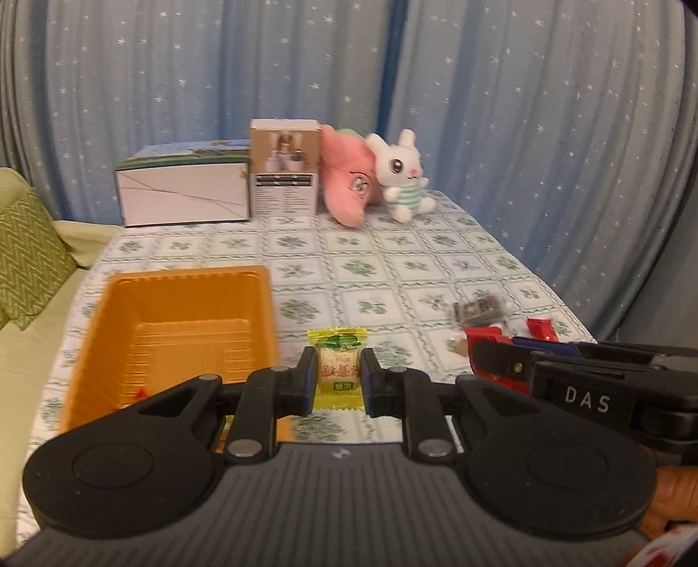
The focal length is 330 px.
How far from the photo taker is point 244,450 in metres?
0.058

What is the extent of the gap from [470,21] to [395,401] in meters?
0.933

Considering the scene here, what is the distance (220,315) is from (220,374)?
9.0 cm

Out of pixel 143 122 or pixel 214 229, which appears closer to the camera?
pixel 214 229

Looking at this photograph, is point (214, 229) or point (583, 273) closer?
point (214, 229)

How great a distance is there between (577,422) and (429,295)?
1.442 ft

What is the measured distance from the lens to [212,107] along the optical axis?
0.795 m

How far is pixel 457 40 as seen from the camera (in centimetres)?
62.2

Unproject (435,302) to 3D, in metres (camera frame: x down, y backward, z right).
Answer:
(0.040, -0.479, 0.142)

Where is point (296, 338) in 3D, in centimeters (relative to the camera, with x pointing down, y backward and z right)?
(7.7, -39.7, -5.6)

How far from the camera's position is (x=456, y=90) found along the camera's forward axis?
73.6 cm

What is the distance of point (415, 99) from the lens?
2.388 ft

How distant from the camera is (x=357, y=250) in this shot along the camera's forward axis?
56.9 centimetres

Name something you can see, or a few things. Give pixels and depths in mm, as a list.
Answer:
- orange tray (183,279): 369 mm
- patterned table (393,262): 547 mm
- yellow candy (337,371): 140 mm

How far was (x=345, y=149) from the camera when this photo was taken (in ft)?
2.057

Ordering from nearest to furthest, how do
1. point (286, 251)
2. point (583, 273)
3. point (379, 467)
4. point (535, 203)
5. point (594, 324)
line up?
point (379, 467) < point (286, 251) < point (535, 203) < point (583, 273) < point (594, 324)

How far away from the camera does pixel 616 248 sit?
2.963 ft

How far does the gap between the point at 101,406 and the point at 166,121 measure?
2.808 feet
